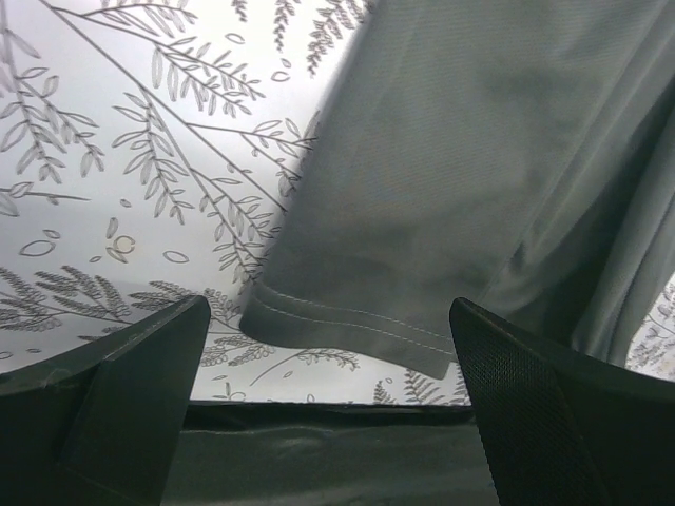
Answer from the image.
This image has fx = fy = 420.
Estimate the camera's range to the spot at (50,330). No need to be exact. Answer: 13 cm or so.
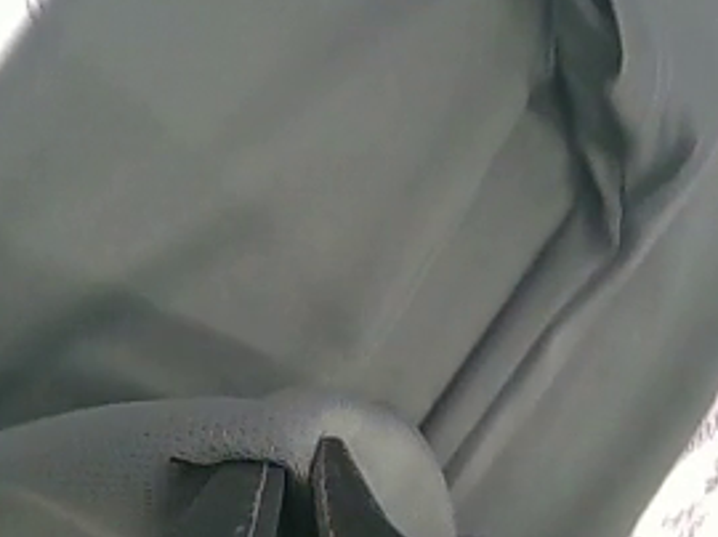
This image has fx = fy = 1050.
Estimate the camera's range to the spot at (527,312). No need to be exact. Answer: 29 cm or so.
